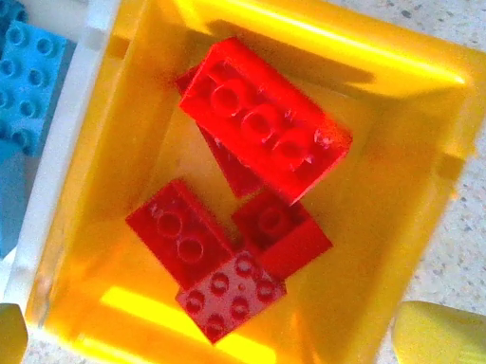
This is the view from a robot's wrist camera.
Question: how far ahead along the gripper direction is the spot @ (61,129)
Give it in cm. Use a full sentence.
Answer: Only counting the approach direction, the spot @ (61,129) is forward of the fingertip plane by 5.5 cm.

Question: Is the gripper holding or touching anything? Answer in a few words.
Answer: It doesn't appear to be holding anything.

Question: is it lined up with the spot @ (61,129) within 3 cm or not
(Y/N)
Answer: N

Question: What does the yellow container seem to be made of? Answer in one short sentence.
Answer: It seems to be made of smooth, shiny plastic.

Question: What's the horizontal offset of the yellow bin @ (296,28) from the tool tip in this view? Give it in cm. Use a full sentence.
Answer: Compared with the fingertips, the yellow bin @ (296,28) sits off to the side by 2.9 cm to the right.

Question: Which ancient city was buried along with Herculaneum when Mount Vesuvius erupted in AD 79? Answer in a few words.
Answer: Pompeii

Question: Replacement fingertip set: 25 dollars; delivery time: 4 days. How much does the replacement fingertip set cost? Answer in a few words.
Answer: 25 dollars

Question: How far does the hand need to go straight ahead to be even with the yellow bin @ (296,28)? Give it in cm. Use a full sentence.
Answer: The approach-axis offset between the TCP and the yellow bin @ (296,28) is 6.1 cm.

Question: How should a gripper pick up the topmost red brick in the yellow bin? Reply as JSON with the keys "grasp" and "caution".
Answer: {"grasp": "close the fingers on its two long sides and lift straight up", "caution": "avoid dragging the red brick underneath it or hitting the bin walls"}

